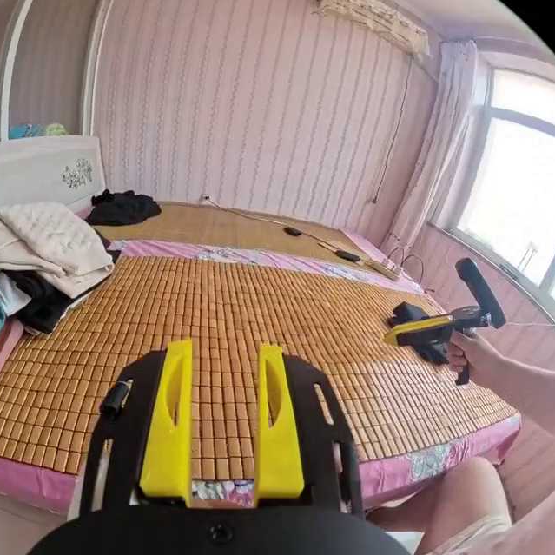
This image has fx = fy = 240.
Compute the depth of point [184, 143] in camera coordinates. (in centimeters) 195.0 cm
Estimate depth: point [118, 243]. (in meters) 1.127 m
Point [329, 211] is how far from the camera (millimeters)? 2530 mm
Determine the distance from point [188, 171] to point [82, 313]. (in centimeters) 180.9 cm
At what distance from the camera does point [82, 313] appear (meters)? 0.607 m
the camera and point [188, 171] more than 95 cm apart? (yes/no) yes
